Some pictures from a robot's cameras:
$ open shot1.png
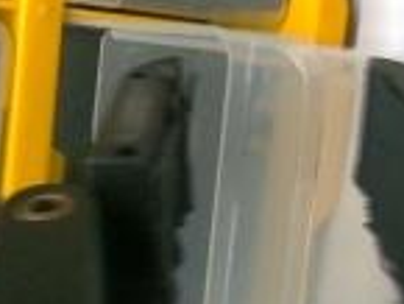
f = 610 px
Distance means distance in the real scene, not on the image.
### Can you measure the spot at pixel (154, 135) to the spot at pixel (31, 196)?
1.9 centimeters

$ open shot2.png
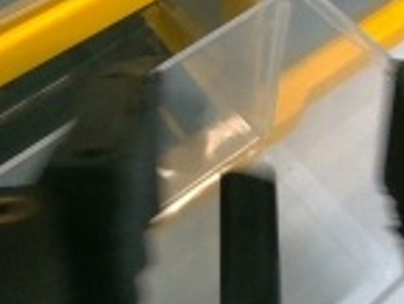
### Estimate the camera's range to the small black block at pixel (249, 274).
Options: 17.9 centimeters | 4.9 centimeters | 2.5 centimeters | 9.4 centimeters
17.9 centimeters

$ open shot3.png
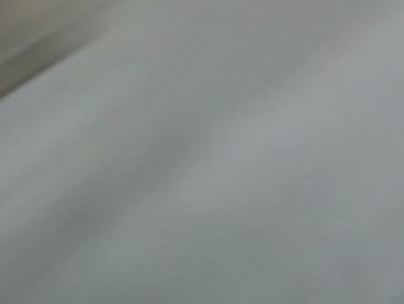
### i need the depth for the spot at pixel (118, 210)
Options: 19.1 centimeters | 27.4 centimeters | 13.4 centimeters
19.1 centimeters

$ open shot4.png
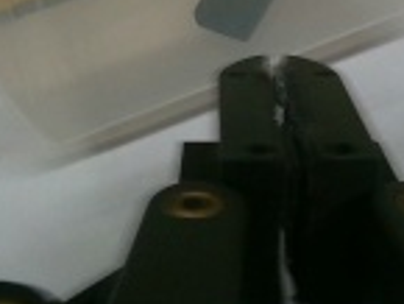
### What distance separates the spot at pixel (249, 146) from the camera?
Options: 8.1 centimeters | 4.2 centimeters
8.1 centimeters

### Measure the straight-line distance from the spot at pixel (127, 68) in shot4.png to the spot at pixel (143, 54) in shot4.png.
0.6 centimeters

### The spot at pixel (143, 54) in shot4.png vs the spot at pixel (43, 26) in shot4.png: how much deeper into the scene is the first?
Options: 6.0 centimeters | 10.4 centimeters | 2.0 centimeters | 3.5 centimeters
2.0 centimeters

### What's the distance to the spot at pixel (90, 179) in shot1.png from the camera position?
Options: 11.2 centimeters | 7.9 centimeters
7.9 centimeters

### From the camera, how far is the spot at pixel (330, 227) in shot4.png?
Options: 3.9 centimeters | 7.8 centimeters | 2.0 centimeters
7.8 centimeters

